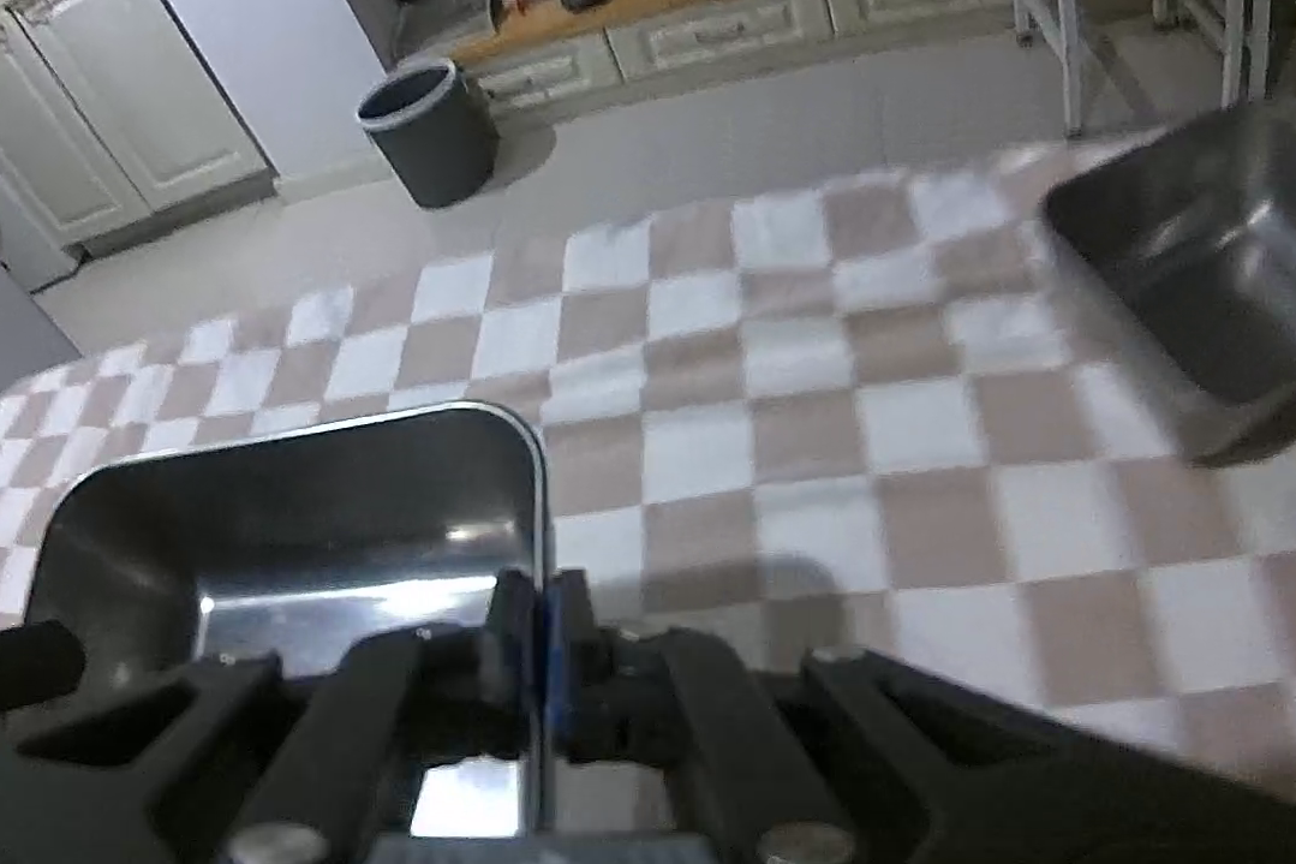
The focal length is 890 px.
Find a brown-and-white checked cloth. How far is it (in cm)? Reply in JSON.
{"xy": [826, 412], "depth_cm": 29.7}
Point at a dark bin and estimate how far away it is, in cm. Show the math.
Position in the image: (425, 120)
Opposite edges: (391, 164), (479, 101)
Size in pixels = sqrt((479 - 391)^2 + (164 - 101)^2) = 108 px
Physical size ≈ 23.9 cm
Distance = focal length * physical size / size in pixels = 890 * 23.9 / 108 = 197.0 cm
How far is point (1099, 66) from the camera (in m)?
1.48
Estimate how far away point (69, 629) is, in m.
0.17
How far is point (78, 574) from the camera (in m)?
0.18
